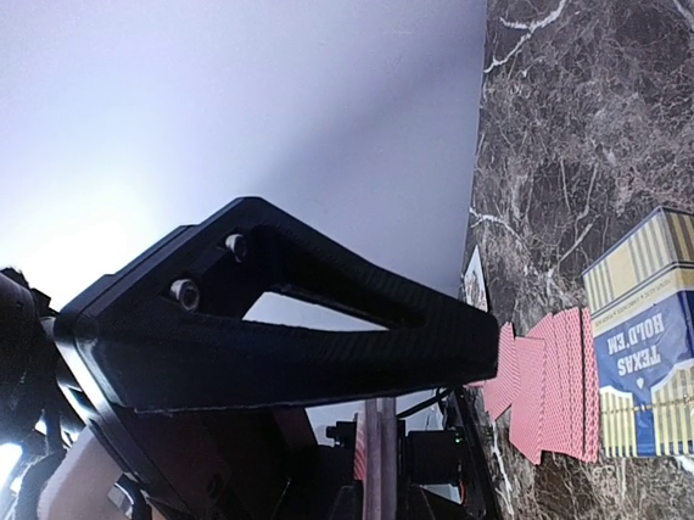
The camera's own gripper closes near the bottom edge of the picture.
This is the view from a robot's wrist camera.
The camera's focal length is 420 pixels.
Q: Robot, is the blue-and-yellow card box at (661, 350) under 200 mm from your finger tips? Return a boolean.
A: true
